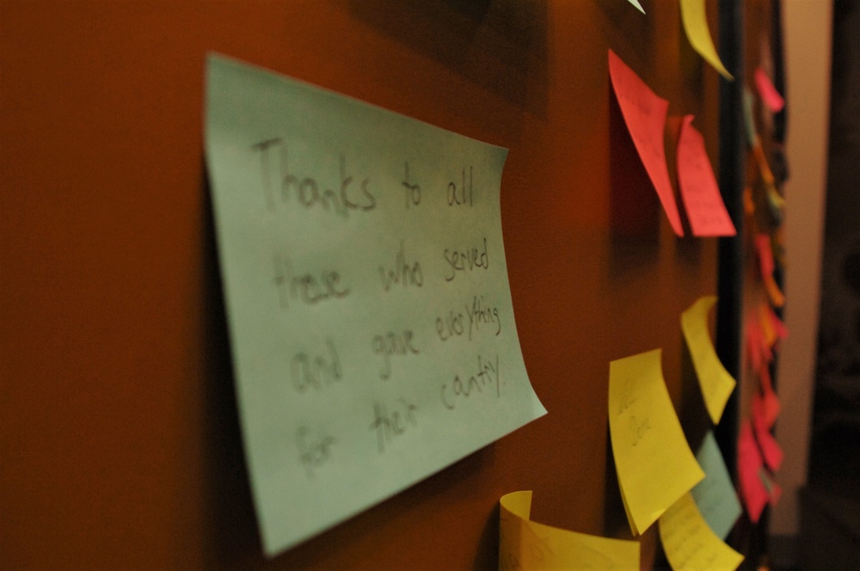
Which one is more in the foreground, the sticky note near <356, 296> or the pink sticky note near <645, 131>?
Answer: It's the sticky note.
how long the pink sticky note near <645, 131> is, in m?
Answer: Looks like 0.08 metres.
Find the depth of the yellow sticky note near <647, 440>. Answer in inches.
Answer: It's about 11 inches away.
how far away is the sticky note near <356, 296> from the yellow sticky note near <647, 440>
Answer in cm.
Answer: Close to 17 centimetres.
